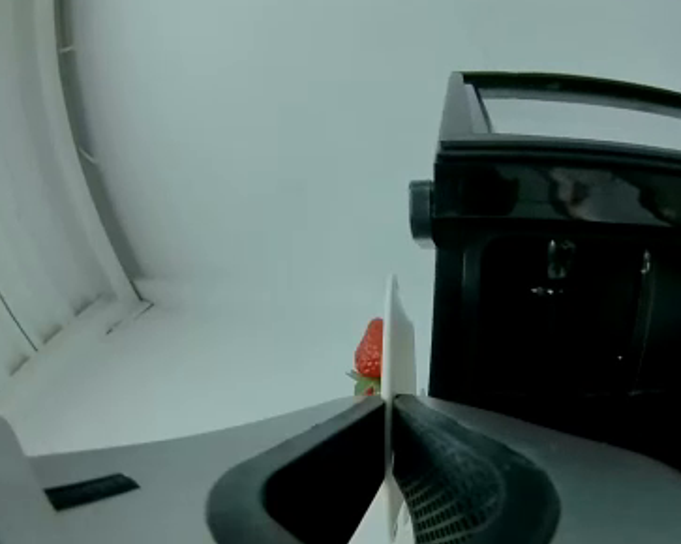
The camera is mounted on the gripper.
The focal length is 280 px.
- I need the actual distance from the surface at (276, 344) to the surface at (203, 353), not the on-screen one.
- That's roughly 31.9 cm.
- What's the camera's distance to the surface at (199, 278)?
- That's 130.5 cm.
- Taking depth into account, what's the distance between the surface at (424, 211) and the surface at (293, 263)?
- About 95.0 cm, straight-line.
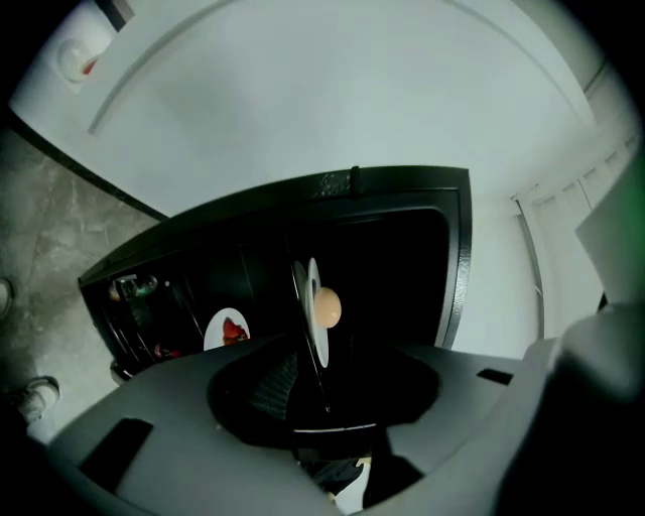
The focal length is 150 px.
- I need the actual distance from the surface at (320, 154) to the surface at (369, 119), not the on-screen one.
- That's roughly 20.4 cm.
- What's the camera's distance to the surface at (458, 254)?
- That's 11.6 cm.
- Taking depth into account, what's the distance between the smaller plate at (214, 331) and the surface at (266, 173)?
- About 55.8 cm, straight-line.
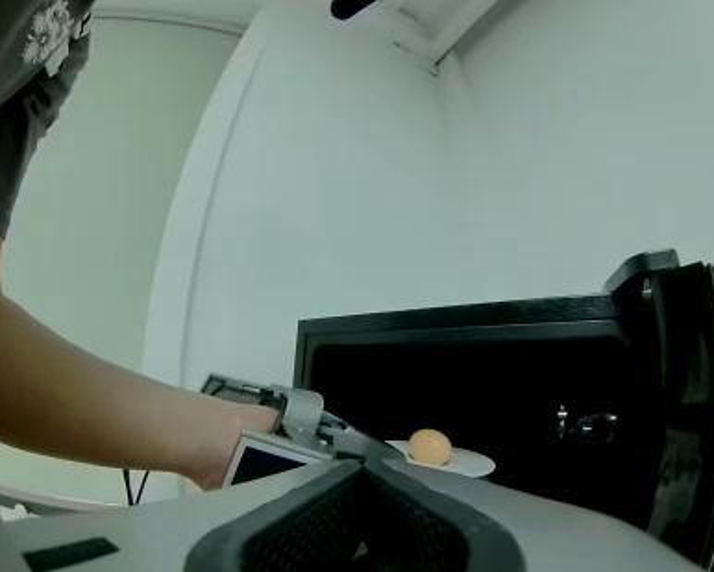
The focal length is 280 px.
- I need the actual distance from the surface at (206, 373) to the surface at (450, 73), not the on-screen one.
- That's roughly 174.9 cm.
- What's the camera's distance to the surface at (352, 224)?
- That's 91.4 cm.
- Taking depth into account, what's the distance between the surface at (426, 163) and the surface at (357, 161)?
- About 33.9 cm, straight-line.
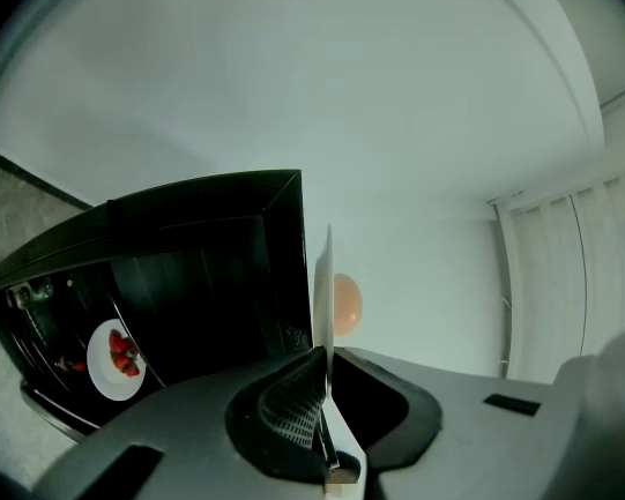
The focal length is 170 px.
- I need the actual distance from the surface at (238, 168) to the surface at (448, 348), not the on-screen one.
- That's roughly 150.7 cm.
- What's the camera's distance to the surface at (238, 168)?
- That's 60.4 cm.
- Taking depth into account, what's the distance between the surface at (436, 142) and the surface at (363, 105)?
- About 33.4 cm, straight-line.
